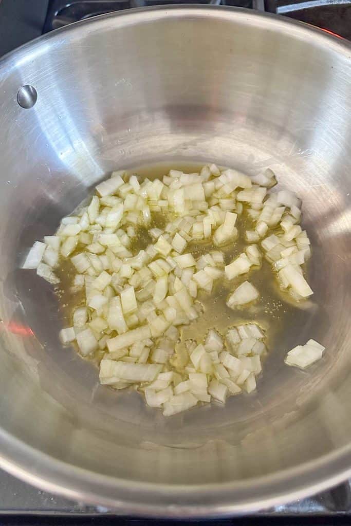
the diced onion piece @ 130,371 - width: 1.0 centimeters
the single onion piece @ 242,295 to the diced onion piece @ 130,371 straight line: 8.1 centimeters
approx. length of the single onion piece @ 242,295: 1.9 centimeters
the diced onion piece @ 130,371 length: 3.3 centimeters
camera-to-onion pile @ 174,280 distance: 36.1 centimeters
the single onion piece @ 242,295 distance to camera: 35.6 centimeters
